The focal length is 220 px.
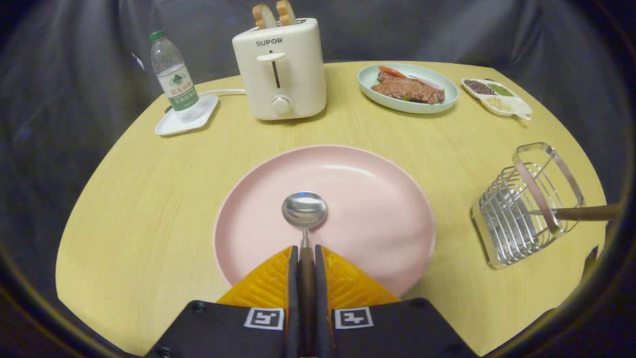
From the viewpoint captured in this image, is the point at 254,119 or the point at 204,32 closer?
the point at 254,119

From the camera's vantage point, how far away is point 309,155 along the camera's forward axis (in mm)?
274

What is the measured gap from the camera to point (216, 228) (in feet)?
0.657

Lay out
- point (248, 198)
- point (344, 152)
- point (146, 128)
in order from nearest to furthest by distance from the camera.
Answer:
point (248, 198) → point (344, 152) → point (146, 128)

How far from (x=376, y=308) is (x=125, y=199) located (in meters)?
0.404

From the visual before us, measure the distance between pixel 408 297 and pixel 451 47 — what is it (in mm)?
810

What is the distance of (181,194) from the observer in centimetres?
27.4

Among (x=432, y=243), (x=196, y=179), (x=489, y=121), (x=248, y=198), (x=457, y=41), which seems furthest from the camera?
(x=457, y=41)

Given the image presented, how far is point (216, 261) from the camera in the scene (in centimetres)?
17.4

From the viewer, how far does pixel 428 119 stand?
344mm

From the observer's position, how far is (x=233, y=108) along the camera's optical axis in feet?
1.402

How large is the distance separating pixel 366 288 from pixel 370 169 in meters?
0.184

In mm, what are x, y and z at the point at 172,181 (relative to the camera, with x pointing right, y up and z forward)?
(-227, -10, 294)

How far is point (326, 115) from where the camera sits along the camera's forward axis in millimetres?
370

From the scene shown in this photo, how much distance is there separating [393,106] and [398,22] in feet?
1.469

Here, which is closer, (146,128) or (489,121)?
(489,121)

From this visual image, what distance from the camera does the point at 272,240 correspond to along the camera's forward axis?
21.5 cm

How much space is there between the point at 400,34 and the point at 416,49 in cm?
7.7

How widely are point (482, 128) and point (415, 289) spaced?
0.340 m

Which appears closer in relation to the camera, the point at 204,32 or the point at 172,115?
the point at 172,115

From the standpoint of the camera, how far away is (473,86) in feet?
1.287

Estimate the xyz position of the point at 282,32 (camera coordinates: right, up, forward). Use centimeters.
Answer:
(-4.6, 22.7, 23.6)

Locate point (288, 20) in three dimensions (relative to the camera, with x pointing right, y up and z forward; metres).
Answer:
(-0.048, 0.303, 0.278)
